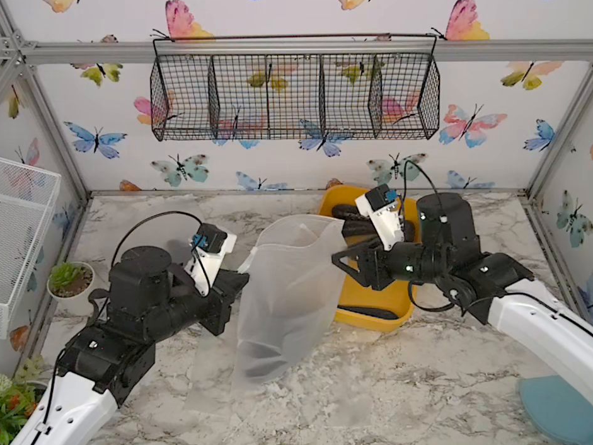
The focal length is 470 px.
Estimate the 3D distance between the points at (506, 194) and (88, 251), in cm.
105.4
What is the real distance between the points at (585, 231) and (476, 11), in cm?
54.6
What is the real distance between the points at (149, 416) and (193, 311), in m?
0.367
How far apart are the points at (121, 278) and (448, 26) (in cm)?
80.1
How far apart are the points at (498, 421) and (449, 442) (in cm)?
10.3
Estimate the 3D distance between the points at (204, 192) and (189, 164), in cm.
8.3
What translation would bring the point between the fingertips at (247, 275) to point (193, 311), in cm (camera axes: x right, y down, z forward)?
-6.3, 3.9, -10.1
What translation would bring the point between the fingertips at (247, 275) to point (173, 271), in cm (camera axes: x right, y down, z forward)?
-7.5, -1.7, -16.2
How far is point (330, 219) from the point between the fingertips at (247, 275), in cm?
18.2
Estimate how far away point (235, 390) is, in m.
0.904
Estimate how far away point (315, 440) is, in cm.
84.6
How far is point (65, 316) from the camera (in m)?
1.008
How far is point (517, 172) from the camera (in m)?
1.227
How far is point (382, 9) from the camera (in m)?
0.907
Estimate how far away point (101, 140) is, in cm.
114.9
